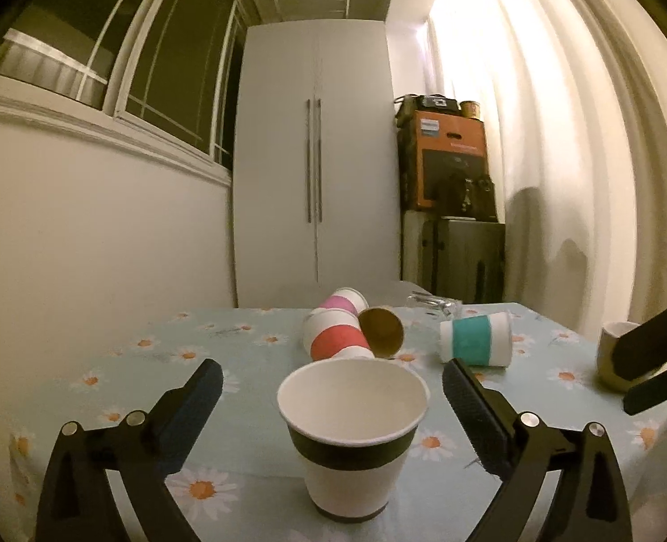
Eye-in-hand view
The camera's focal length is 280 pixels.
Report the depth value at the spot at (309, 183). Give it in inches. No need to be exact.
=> 61 inches
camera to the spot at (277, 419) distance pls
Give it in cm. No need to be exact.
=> 22 centimeters
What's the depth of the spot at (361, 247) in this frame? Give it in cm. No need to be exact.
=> 160 centimeters
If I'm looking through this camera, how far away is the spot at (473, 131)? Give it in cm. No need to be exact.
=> 120 centimeters
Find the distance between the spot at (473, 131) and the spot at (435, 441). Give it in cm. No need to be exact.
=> 151 centimeters
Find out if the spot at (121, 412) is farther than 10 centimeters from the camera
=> Yes
